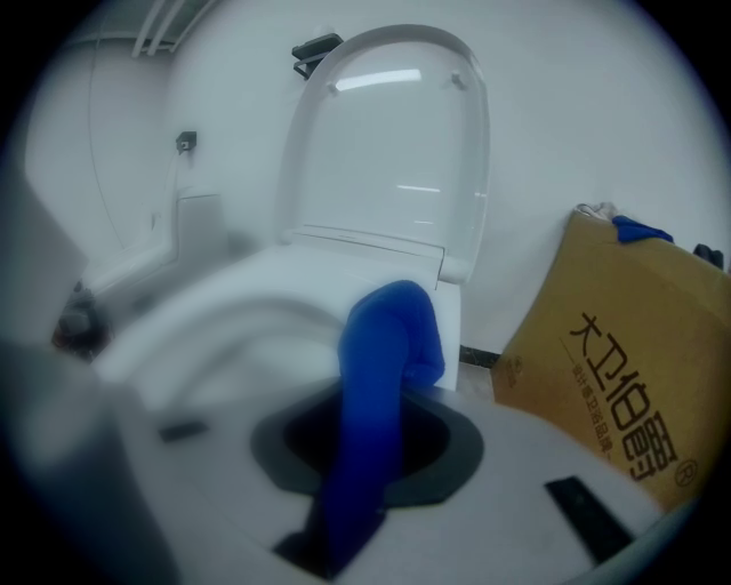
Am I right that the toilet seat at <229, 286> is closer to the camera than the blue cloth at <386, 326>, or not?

No

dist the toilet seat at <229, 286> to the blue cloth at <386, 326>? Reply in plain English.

I get 25.3 cm.

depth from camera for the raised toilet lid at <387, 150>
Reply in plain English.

Depth: 25.4 cm.

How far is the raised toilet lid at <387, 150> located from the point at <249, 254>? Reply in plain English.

Around 90.4 cm, point to point.

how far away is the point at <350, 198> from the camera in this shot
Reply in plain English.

About 30.7 cm from the camera.

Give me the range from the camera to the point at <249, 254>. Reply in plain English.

Estimated at 82.9 cm.

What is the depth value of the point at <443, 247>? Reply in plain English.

26.8 cm from the camera.

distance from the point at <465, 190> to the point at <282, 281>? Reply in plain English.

About 31.7 cm apart.

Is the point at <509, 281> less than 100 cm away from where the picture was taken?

Yes

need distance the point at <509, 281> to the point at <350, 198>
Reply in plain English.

The distance is about 52.0 cm.

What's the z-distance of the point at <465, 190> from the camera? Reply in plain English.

It's 22.8 cm away.

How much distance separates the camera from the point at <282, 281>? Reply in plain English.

24.1 cm, roughly.

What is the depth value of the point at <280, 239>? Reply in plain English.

Somewhere near 35.0 cm.

